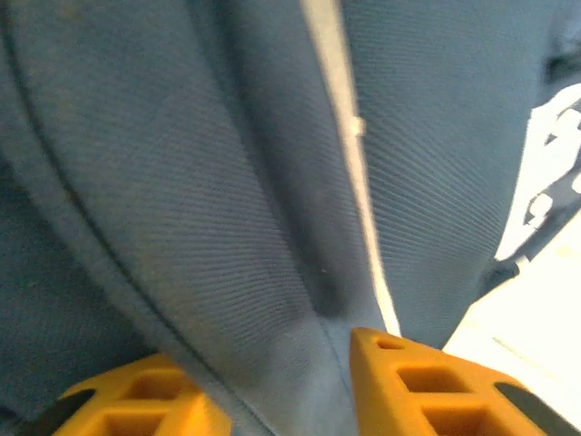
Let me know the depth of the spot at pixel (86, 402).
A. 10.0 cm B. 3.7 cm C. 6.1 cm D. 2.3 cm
C
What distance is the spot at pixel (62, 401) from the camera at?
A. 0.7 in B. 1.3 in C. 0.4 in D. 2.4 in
D
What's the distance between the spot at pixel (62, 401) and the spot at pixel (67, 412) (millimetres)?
4 mm
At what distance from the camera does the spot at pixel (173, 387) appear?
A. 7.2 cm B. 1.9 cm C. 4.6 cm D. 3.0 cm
A
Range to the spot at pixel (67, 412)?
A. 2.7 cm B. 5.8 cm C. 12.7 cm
B
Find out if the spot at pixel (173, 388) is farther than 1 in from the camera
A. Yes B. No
A
